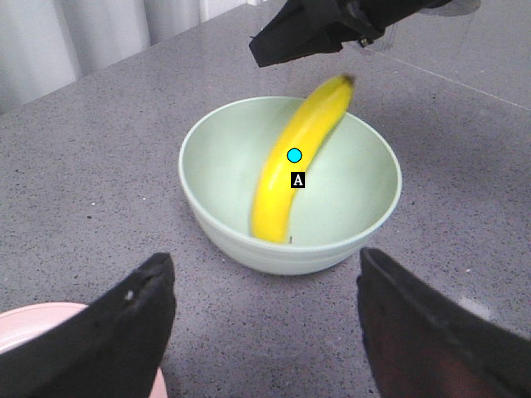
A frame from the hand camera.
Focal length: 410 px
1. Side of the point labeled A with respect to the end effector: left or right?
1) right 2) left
1
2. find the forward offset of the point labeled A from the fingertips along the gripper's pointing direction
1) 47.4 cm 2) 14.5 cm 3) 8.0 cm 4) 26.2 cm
4
